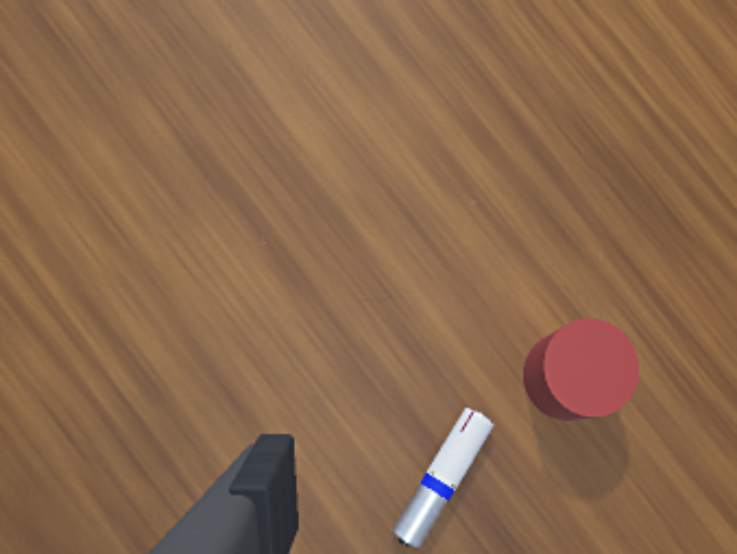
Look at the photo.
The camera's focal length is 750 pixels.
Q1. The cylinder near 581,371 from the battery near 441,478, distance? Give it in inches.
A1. approximately 2.1 inches

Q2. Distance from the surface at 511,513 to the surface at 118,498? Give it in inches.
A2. approximately 4.7 inches

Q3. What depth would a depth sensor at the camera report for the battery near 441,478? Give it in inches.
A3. approximately 8.8 inches

